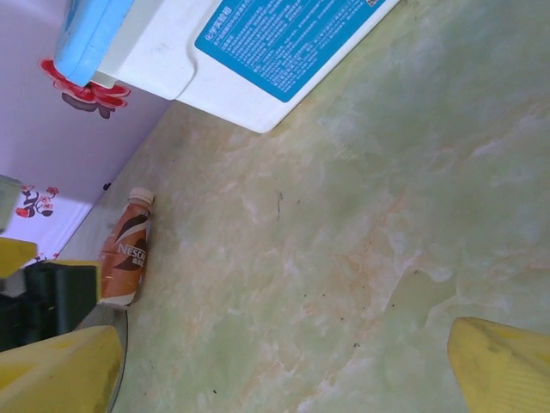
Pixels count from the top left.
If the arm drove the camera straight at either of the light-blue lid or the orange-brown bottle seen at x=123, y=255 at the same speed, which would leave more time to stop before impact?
the orange-brown bottle
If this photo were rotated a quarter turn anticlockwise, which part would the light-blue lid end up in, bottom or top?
bottom
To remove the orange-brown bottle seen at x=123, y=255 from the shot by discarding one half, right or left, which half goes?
left
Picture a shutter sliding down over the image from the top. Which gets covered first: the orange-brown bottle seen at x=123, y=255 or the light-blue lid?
the light-blue lid
